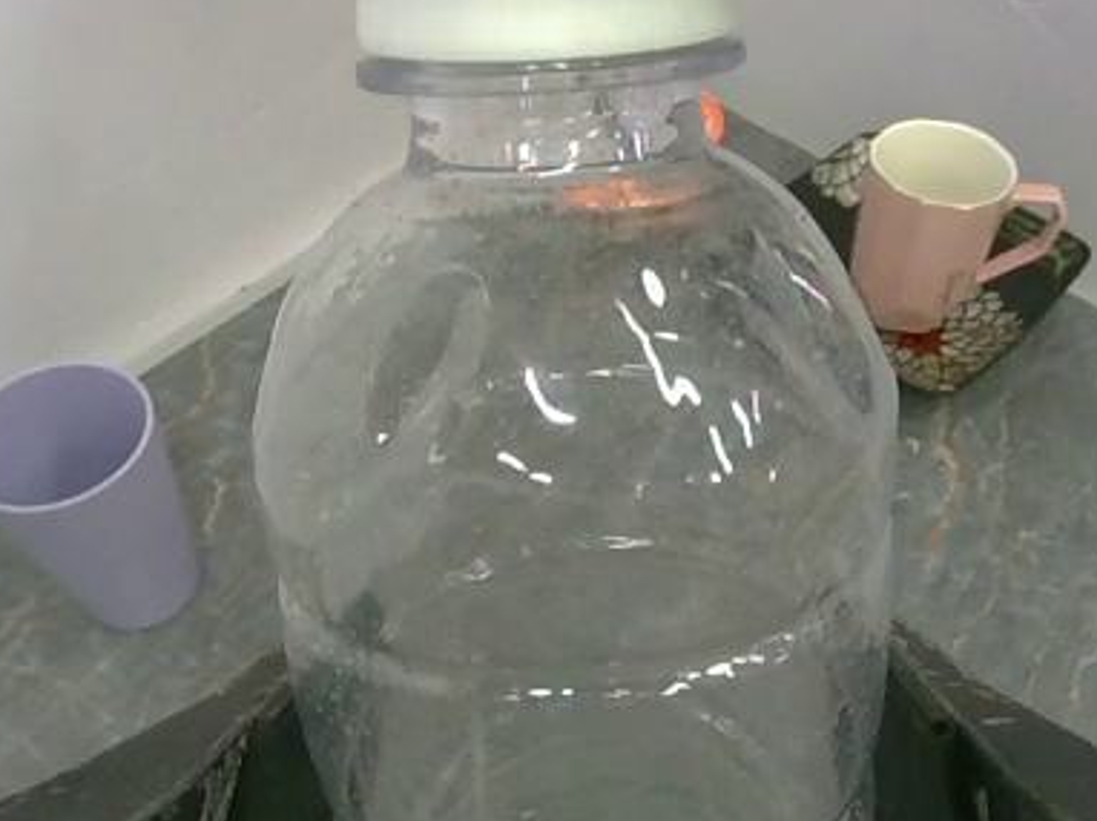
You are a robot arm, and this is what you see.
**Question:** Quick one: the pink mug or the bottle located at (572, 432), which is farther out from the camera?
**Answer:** The pink mug

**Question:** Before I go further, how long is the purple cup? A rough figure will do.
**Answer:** 132 mm

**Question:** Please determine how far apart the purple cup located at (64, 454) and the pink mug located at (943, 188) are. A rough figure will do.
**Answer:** 502 mm

